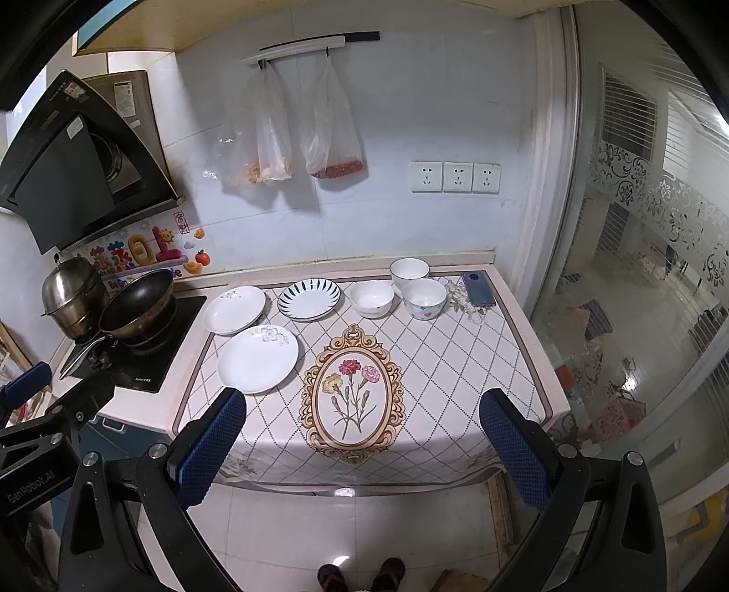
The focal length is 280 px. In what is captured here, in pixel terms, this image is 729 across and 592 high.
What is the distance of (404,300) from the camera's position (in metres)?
0.687

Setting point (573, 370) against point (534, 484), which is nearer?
point (534, 484)

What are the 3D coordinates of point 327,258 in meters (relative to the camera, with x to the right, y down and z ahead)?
(-0.109, -0.163, 0.868)

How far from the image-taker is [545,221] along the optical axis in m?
0.606

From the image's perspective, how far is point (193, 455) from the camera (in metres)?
0.068

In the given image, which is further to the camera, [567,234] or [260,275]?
[260,275]

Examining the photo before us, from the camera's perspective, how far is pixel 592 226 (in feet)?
2.463

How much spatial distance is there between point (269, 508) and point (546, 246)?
1.446 m

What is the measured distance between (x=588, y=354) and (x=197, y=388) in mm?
1322

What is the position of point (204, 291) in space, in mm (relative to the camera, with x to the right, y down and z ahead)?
(-563, -69, 889)

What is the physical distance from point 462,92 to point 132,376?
3.901ft

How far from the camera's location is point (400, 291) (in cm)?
75.6

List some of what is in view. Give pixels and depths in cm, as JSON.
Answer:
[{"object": "taller white bowl", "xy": [409, 270], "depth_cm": 77.4}, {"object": "phone", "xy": [477, 283], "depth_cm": 78.6}, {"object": "large white plate", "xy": [258, 358], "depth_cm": 63.8}, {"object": "blue-striped plate", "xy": [310, 298], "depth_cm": 80.1}]

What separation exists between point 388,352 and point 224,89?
0.792 meters

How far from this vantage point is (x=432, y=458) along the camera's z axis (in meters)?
0.508

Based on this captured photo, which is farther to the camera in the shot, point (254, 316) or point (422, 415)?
point (254, 316)

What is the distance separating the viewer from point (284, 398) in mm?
557

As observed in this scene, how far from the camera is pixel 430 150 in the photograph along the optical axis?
0.635 m
